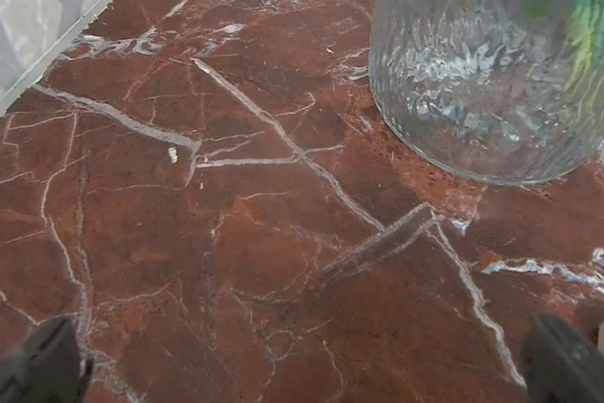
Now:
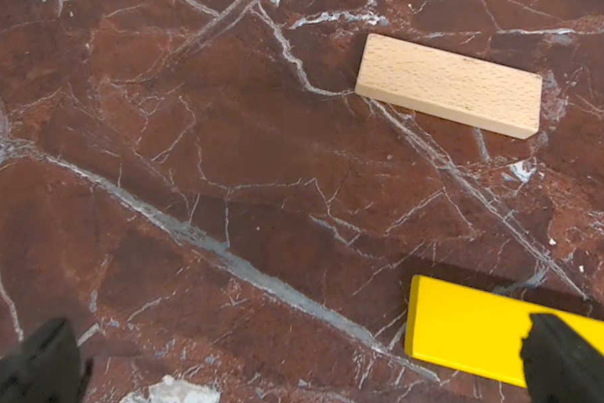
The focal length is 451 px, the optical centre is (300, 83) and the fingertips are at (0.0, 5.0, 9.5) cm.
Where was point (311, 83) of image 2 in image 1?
[519, 370]
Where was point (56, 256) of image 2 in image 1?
out of view
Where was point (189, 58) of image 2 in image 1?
[341, 282]
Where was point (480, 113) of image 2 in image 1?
out of view
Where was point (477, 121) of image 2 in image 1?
out of view
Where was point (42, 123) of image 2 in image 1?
[133, 333]
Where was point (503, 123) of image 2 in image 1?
out of view
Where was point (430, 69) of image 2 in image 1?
out of view
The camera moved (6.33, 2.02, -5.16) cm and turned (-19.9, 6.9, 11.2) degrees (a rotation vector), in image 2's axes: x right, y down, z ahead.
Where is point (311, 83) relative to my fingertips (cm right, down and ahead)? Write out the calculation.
In image 1: (519, 370)
Lens distortion: small
Corrected for the turn = (519, 370) rotated by (19.9, -6.9, -11.2) degrees = (462, 143)
Shift in x = 462 - 311 = 151 px
Pixels from centre = 462 - 300 = 162 px
Depth = (focal length × move right - pixels from centre × move ahead) / shift = (451 × 6.33 - 162 × (-5.16)) / 151 = (2854.83 - (-835.92)) / 151 = 3690.75 / 151 = 24.4 cm
Right of the camera = (x - centre x) × depth / focal length = (311 - 300) × 24.4 / 451 = 0.6 cm
Down from the camera = (y - centre y) × depth / focal length = (83 - 83) × 24.4 / 451 = 0.0 cm
From the fingertips = (right, down, depth) - fingertips = (0.6, 0.0, 24.4) - (0.0, 5.0, 9.5) = (0.6, -5.0, 14.9) cm
If I closed now, would that point be between the fingertips? no
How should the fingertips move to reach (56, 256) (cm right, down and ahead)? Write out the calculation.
In image 1: out of view, so can't triangulate
Depth by eye ≈ 21.3 cm
Right of the camera ≈ -11.5 cm
Down from the camera ≈ 7.6 cm
From the fingertips = (right, down, depth) - fingertips = (-11.5, 7.6, 21.3) - (0.0, 5.0, 9.5) = (-11.5, 2.6, 11.8) cm
If I closed now, would that point be between the fingertips? no
